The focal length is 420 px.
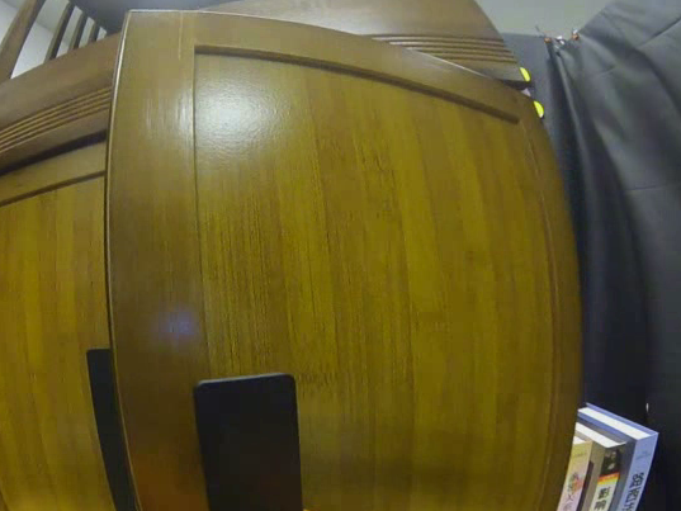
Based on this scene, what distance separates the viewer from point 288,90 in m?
0.179

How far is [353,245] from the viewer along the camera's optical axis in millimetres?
178

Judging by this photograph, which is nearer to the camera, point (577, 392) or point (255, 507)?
point (255, 507)

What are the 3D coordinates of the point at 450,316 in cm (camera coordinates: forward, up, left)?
(19.5, -3.2, -5.5)

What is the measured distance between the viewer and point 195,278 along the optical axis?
0.144 meters

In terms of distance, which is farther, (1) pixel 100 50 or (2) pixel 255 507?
(1) pixel 100 50

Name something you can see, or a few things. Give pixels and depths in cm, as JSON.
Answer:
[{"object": "door panel", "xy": [362, 297], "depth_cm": 17.5}]

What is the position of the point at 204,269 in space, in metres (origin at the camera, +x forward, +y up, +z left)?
(0.147, -0.005, 0.051)

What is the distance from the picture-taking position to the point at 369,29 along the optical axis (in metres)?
0.298

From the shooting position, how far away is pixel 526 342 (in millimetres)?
219

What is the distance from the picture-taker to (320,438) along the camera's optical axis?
0.503 ft

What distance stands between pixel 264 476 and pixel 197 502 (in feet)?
0.158

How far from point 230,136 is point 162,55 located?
5.8 cm

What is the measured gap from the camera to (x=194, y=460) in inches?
4.91

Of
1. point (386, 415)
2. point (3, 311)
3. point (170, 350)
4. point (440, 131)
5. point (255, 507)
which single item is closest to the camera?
point (255, 507)

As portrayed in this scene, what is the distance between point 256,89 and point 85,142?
20.9 cm

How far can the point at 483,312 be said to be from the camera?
20.6cm

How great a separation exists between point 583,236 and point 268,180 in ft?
3.275
